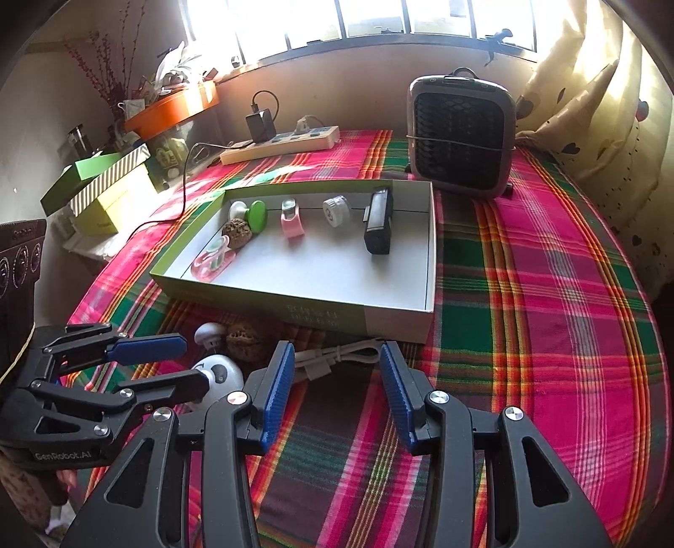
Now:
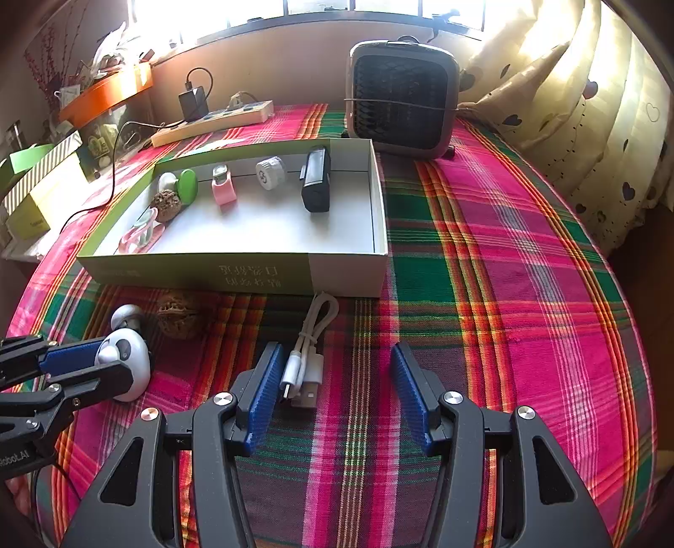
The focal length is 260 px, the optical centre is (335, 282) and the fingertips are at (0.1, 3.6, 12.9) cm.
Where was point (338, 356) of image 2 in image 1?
[380, 393]
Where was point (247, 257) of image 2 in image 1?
[312, 302]
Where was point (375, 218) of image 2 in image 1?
[430, 266]
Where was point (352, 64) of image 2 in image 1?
[412, 100]
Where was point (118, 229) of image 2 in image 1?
[189, 250]
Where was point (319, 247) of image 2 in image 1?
[376, 295]
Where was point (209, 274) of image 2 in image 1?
[276, 308]
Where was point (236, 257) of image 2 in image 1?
[301, 301]
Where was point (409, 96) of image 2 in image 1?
[467, 135]
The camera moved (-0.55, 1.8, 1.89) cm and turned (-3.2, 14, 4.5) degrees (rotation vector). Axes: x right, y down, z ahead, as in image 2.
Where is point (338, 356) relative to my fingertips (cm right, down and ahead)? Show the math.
Same point in image 1: (380, 393)
Lens distortion: too large to triangulate
Estimated depth ≈ 12.7 cm
Right of the camera = (x - centre x) × depth / focal length = (338 - 335) × 12.7 / 260 = 0.1 cm
Down from the camera = (y - centre y) × depth / focal length = (356 - 282) × 12.7 / 260 = 3.6 cm
From the fingertips = (right, down, depth) - fingertips = (0.1, 3.6, 12.7) - (0.1, 3.6, 12.9) = (0.0, 0.0, -0.2) cm
Would closing now pinch that exact spot? yes
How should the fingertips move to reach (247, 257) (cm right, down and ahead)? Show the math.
Same point in image 1: (312, 302)
Lens distortion: small
With the camera's turn undone = (312, 302) rotated by (3.2, -14, -4.5) degrees = (247, 292)
Parallax in y = 292 - 257 = 35 px
Pixels from centre = 292 - 282 = 10 px
Depth = (focal length × move down - pixels from centre × move ahead) / parallax = (260 × 1.8 - 10 × 1.89) / 35 = (468 - 18.9) / 35 = 449.1 / 35 = 12.8 cm
Right of the camera ≈ -4.5 cm
Down from the camera ≈ -1.3 cm
From the fingertips = (right, down, depth) - fingertips = (-4.5, -1.3, 12.8) - (0.1, 3.6, 12.9) = (-4.6, -4.9, -0.1) cm
Would closing now pinch that exact spot? no
